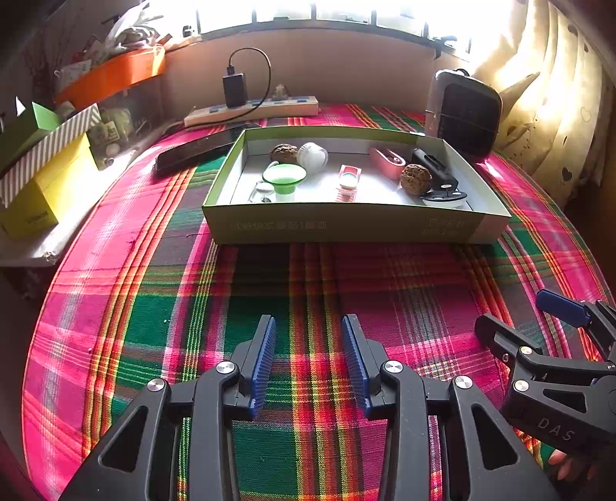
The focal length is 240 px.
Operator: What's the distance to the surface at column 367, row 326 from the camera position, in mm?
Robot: around 128mm
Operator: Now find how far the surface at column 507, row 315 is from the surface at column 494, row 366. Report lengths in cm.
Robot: around 4.5cm
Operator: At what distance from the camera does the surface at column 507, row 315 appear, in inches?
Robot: around 4.9in
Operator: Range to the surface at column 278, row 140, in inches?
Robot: around 9.4in
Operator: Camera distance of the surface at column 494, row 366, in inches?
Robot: around 4.1in
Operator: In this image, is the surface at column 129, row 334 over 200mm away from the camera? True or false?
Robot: false
